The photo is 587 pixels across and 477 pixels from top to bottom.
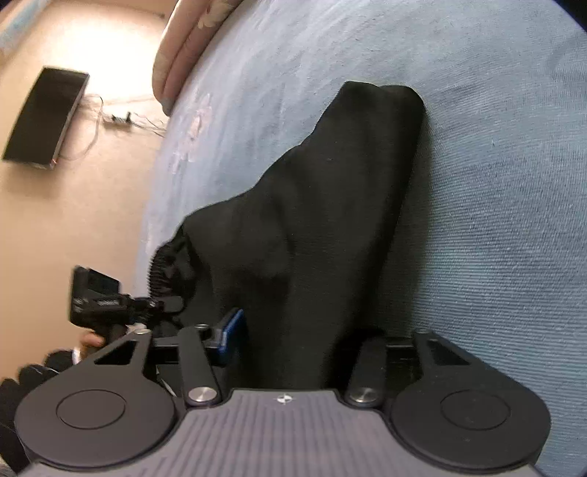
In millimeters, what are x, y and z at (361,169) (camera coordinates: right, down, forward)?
(31, -33, 104)

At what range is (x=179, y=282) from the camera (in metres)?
0.28

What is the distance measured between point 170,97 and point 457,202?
1341mm

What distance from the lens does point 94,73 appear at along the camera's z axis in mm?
1235

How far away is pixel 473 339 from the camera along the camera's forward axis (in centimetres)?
8.8

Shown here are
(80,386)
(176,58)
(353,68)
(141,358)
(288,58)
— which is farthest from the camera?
(176,58)

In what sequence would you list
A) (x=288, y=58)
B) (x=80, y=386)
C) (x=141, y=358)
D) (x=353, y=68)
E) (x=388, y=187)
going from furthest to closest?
(x=288, y=58)
(x=353, y=68)
(x=388, y=187)
(x=141, y=358)
(x=80, y=386)

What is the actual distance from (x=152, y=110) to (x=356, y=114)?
1.95 meters

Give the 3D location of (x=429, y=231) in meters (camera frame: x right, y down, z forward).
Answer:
(0.067, -0.009, 0.114)

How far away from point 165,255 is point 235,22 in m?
0.61

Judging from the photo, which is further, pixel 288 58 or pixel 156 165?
pixel 156 165

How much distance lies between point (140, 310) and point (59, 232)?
4.958 ft

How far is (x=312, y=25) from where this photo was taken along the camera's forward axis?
8.43 inches

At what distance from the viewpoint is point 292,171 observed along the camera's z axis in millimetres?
133

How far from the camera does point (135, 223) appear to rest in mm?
1527

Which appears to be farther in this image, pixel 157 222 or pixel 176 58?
pixel 176 58

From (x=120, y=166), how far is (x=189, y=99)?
1086mm

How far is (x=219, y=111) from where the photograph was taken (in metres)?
0.40

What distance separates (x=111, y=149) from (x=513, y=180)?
1899 millimetres

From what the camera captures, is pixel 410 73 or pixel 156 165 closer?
pixel 410 73

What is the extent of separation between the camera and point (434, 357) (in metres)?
0.07

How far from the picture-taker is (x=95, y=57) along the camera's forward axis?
121.2 cm

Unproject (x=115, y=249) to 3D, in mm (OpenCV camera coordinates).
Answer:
(-1055, -7, 1450)
